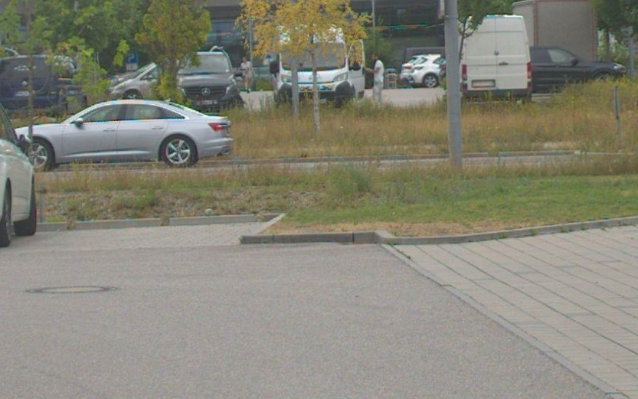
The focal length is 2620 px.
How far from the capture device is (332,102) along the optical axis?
7071 cm

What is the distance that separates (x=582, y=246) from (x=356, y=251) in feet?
6.66

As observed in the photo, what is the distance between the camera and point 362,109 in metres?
70.8

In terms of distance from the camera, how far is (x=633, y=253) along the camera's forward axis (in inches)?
867

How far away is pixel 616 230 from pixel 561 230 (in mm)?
737

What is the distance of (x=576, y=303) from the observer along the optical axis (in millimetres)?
17722

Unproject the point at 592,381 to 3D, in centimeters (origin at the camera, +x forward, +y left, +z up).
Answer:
(1325, -138, -91)

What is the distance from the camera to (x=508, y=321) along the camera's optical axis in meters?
16.6

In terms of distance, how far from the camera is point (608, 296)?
59.8 feet

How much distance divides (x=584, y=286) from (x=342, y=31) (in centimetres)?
4499

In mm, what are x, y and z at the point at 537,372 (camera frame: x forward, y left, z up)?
(13656, -1135, -895)

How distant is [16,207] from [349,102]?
4450cm

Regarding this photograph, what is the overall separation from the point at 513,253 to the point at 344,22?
136 ft

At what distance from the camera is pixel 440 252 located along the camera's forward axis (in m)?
23.2

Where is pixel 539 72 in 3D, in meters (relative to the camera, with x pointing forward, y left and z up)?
(71.11, -5.99, 3.42)

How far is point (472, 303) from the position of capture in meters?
17.8

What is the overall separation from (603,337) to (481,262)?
617cm

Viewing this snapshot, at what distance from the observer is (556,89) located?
70.4 meters
